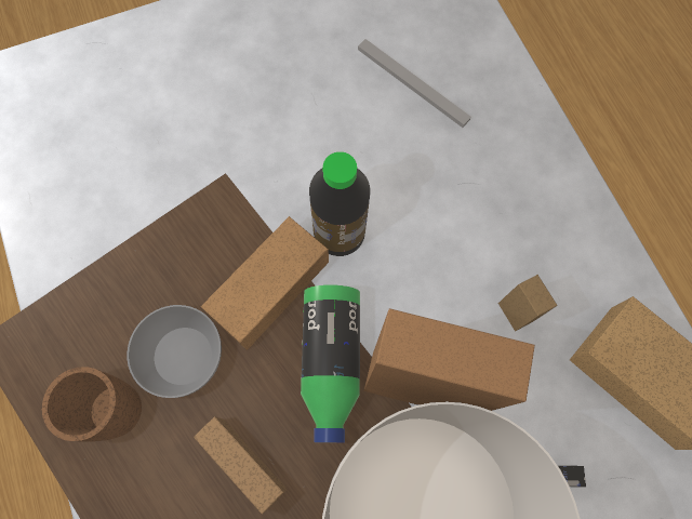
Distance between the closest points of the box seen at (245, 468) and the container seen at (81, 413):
6.6 cm
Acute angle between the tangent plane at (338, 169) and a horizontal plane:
0°
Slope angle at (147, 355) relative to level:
57°
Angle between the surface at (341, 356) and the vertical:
69°
